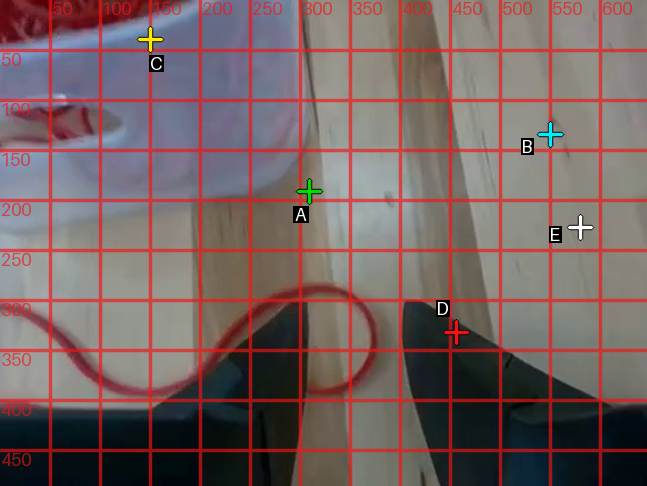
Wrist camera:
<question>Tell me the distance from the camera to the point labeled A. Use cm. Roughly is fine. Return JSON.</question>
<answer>{"result_cm": 14}</answer>
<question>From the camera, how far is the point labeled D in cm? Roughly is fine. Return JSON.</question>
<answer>{"result_cm": 9}</answer>
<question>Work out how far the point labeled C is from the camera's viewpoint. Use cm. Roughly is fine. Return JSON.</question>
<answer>{"result_cm": 6}</answer>
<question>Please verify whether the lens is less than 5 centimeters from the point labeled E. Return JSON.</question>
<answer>{"result": false}</answer>
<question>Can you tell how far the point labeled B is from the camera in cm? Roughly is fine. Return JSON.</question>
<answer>{"result_cm": 14}</answer>
